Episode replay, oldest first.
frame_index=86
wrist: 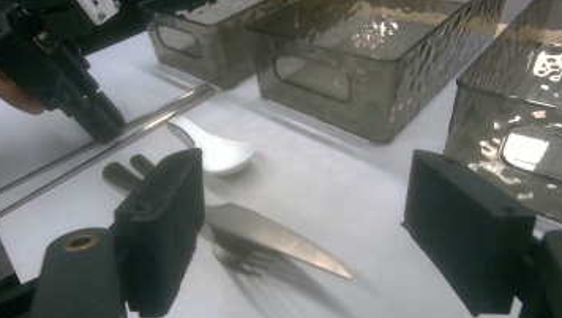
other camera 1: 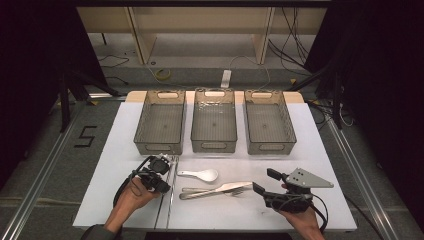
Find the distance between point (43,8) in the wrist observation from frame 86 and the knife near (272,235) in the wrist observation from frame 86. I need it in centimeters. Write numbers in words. twenty-four centimetres
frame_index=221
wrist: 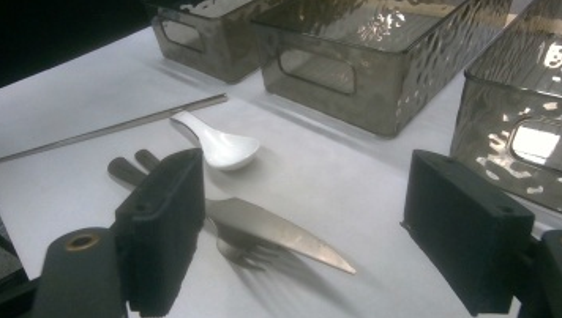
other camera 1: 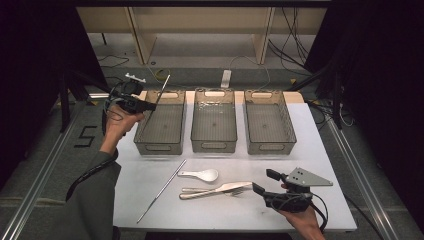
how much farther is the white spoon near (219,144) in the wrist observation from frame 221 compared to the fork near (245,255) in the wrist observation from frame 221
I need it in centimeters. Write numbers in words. eight centimetres
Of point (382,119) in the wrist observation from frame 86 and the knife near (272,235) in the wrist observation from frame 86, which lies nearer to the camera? the knife near (272,235) in the wrist observation from frame 86
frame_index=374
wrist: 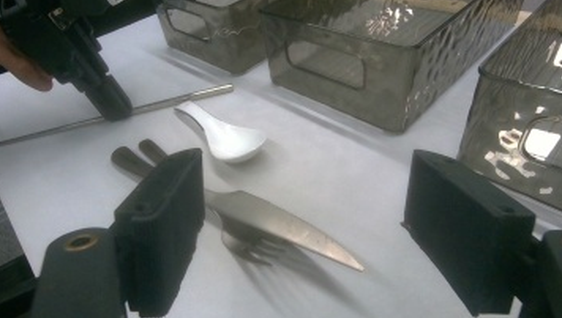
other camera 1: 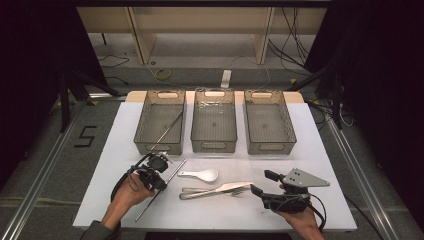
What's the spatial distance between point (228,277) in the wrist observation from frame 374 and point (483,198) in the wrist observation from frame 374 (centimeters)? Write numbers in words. sixteen centimetres
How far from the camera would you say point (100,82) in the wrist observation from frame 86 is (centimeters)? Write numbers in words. forty-four centimetres
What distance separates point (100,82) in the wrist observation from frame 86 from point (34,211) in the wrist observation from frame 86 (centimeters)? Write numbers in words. twenty-two centimetres
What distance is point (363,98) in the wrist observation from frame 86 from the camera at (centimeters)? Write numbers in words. twenty-six centimetres
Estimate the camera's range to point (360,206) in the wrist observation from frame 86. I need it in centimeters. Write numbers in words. twenty-four centimetres
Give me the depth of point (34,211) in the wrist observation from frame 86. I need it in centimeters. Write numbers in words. twenty-eight centimetres
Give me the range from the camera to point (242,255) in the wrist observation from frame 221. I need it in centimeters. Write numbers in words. twenty-two centimetres
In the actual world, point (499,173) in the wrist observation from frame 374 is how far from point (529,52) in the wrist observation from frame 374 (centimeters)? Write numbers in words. thirteen centimetres
